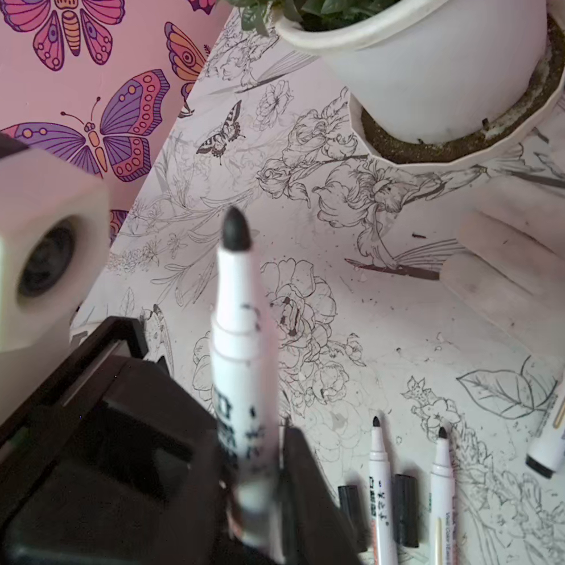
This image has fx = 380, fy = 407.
- Give the distance from the end effector fingertips to the white pen at pixel [243, 329]. (in centimetres)
- Approximately 4.0 centimeters
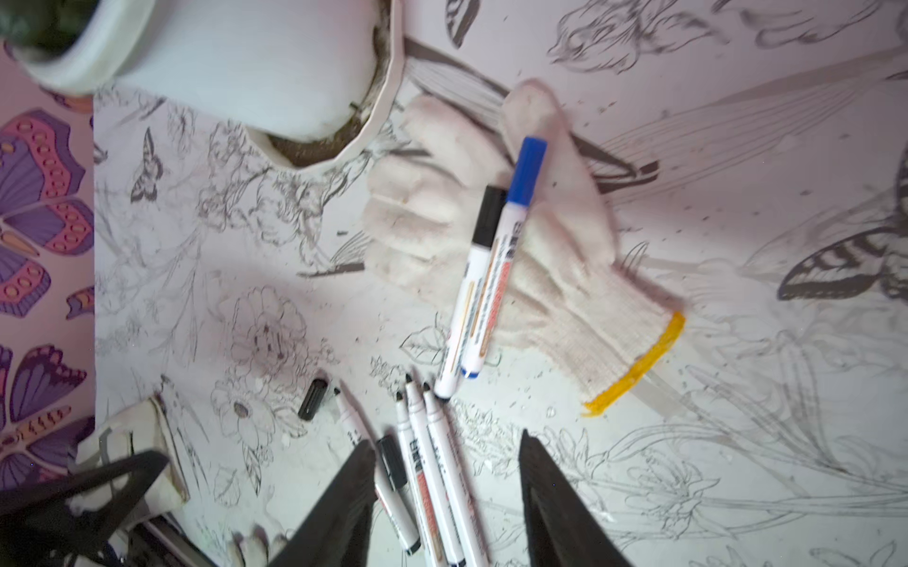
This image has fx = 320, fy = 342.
- Give the distance from the end effector fingertips to the cream glove at pixel [575, 312]. (in centimetres)
- Approximately 11.9 centimeters
